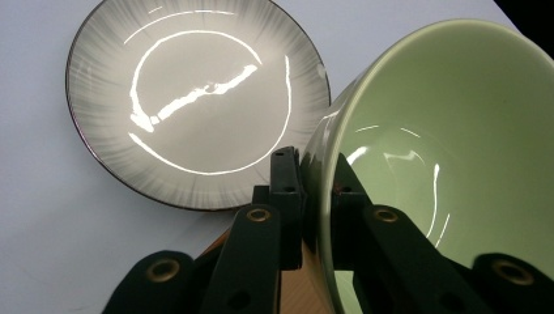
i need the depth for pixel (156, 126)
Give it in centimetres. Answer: approximately 24.5 centimetres
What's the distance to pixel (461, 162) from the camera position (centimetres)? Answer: approximately 18.2 centimetres
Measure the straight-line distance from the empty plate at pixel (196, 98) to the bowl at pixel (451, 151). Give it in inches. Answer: approximately 8.4 inches
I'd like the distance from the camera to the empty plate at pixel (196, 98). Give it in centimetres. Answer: approximately 26.7 centimetres
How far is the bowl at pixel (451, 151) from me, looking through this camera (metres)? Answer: approximately 0.182 metres
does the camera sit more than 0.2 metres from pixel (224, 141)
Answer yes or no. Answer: yes
